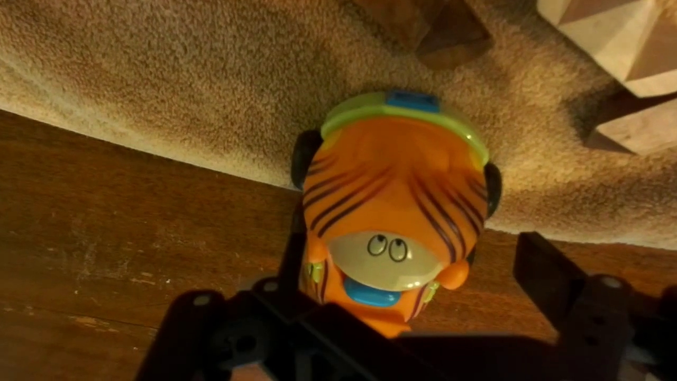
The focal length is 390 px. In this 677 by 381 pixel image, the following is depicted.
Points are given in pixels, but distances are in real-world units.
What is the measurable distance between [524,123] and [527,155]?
0.054 feet

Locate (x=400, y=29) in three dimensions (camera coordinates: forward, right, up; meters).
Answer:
(0.143, 0.022, 0.060)

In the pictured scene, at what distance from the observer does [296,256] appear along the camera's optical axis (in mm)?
134

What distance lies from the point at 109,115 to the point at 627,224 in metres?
0.258

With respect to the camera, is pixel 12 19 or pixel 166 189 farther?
pixel 166 189

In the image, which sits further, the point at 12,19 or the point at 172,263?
the point at 172,263

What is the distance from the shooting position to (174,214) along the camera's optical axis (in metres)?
0.247

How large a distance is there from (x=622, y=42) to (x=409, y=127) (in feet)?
0.253

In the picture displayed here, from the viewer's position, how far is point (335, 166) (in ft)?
0.501

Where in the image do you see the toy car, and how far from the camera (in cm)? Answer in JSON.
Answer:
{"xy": [396, 180], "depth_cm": 14.6}

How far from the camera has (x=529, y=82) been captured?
166 mm

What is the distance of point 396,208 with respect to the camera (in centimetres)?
14.6

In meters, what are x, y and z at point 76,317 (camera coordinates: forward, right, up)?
(0.324, -0.221, -0.103)

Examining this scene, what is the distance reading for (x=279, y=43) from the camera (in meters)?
0.169

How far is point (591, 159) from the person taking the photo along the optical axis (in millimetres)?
181

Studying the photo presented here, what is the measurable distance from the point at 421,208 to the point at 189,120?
128mm

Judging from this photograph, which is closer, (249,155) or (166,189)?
(249,155)

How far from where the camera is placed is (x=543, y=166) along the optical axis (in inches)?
7.31
